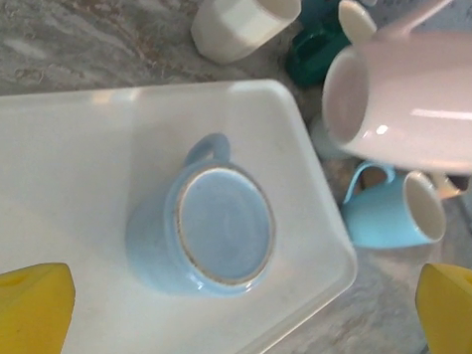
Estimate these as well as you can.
the light blue mug at column 200, row 236 est. width (centimeters): 10.1
the white rectangular tray at column 48, row 171 depth (centimeters): 30.6
3D dist the light blue mug at column 200, row 236 to the white rectangular tray at column 48, row 171 (centimeters): 13.4
the light blue mug at column 200, row 236 depth (centimeters): 27.3
